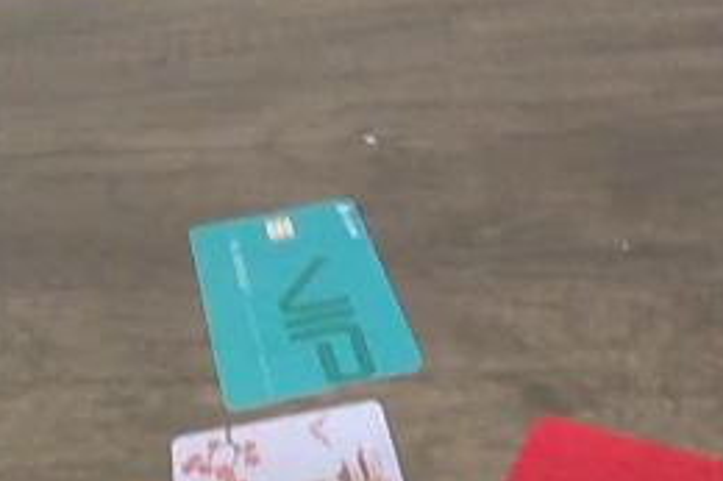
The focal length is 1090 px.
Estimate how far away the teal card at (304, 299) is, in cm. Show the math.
Real size ≈ 5.5 cm
Endpoints: (207, 322), (391, 279)
Size in pixels = √((391 − 207)² + (322 − 279)²) = 189 px
Distance from the camera = focal length × real size ÷ size in pixels = 1090 × 5.5 ÷ 189 = 31.7 cm
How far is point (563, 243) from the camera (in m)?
0.335
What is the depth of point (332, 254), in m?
0.336
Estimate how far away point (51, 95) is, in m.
0.427
